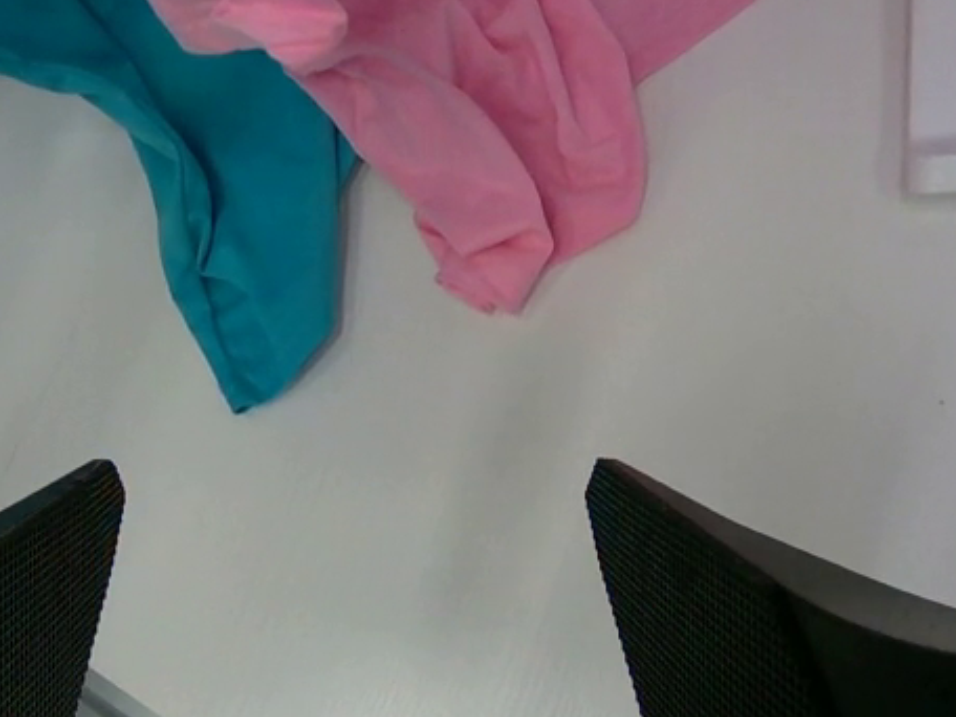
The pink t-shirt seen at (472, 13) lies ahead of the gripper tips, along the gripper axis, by 28.4 centimeters.
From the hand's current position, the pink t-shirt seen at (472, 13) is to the right.
